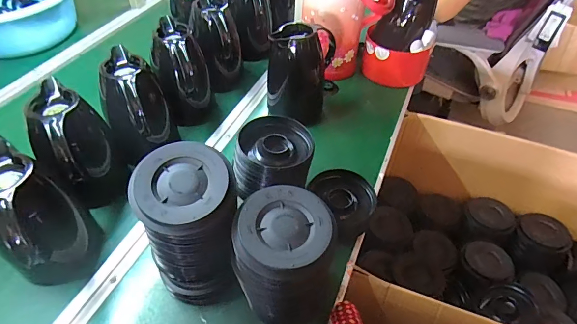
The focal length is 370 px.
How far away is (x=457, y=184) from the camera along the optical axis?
1038 mm

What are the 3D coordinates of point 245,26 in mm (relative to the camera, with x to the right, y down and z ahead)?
(-117, -366, 991)

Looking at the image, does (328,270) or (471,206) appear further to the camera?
(471,206)

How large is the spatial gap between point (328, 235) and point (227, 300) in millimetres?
232

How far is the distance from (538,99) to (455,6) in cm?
127.7

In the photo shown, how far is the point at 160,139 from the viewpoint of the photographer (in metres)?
0.740

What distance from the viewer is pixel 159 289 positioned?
0.575 m

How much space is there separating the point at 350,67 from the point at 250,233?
688 mm

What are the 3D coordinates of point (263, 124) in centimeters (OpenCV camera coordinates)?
(-4.2, -6.2, 61.5)

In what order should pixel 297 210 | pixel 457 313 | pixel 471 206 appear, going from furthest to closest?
pixel 471 206, pixel 457 313, pixel 297 210

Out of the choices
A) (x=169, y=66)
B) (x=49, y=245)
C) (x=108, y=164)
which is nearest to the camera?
(x=49, y=245)

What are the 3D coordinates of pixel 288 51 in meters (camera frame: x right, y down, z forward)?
(-0.001, -0.226, 0.748)

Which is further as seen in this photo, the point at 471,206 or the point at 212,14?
the point at 471,206

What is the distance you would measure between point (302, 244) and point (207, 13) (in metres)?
0.618

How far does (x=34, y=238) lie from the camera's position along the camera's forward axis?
52.5cm

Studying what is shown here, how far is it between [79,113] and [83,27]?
0.724 m

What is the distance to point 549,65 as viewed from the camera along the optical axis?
195.3 centimetres

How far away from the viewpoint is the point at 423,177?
105.5cm

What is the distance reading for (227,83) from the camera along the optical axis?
92.7cm

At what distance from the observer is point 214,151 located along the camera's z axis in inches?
18.11

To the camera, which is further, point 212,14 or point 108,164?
point 212,14

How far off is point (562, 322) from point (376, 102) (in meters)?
0.648

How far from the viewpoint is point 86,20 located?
116.8 cm
